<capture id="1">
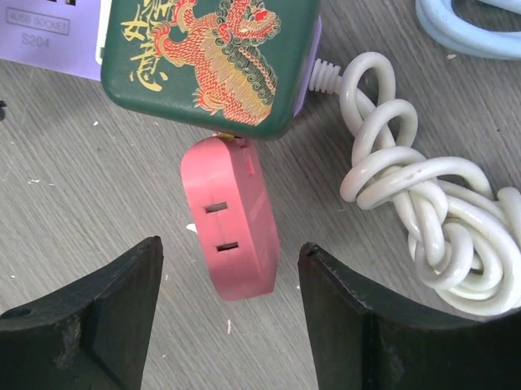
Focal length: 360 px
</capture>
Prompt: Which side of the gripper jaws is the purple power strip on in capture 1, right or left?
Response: left

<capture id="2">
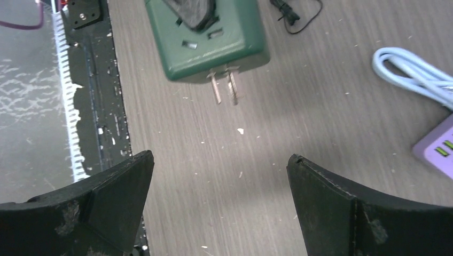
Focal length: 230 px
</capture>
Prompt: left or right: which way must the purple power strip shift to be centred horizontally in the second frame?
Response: left

